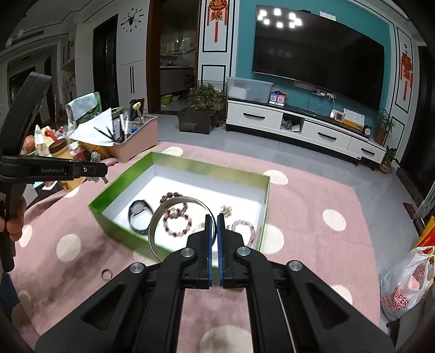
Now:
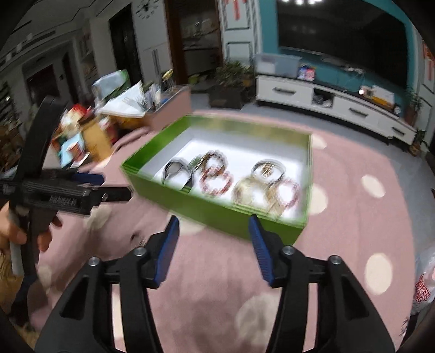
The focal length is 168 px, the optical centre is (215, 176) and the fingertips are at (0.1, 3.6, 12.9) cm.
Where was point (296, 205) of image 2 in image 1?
[252, 247]
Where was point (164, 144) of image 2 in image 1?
[129, 181]
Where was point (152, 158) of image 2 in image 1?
[117, 197]
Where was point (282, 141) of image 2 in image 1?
[242, 181]
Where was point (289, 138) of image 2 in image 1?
[248, 179]
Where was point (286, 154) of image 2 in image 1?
[245, 194]
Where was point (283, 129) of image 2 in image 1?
[243, 171]
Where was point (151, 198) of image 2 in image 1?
[117, 238]
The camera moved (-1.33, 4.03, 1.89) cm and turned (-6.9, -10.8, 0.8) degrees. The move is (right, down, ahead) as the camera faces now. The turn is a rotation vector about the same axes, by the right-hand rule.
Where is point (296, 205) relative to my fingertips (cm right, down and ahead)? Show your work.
In image 1: (252, 247)
Lens distortion: too large to triangulate
Depth by eye: about 23.9 cm
Right of the camera: about 12.8 cm
Down from the camera: about 4.7 cm
From the fingertips = (right, down, depth) - fingertips = (12.8, 4.7, 23.9) - (0.1, 3.6, 12.9) = (12.7, 1.1, 11.0) cm
Between the fingers? no
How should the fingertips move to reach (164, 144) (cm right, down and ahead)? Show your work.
In image 1: (129, 181)
Lens distortion: too large to triangulate
Depth by eye: about 33.6 cm
Right of the camera: about -10.7 cm
Down from the camera: about -6.8 cm
From the fingertips = (right, down, depth) - fingertips = (-10.7, -6.8, 33.6) - (0.1, 3.6, 12.9) = (-10.8, -10.4, 20.7) cm
Between the fingers? no
